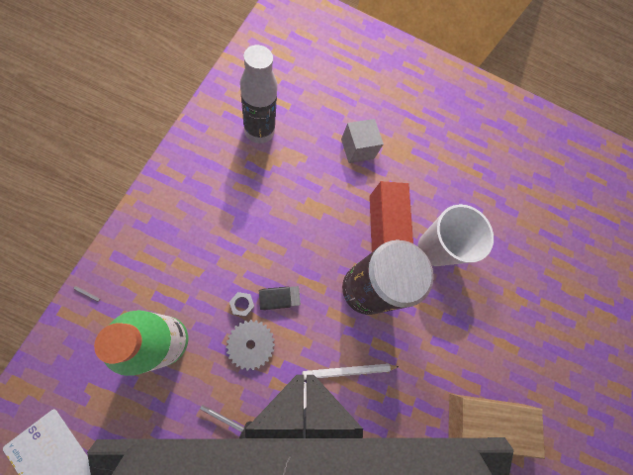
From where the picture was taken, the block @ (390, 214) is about forty-two centimetres away.
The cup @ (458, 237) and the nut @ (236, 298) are thirty centimetres apart.
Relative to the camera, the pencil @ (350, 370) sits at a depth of forty centimetres.
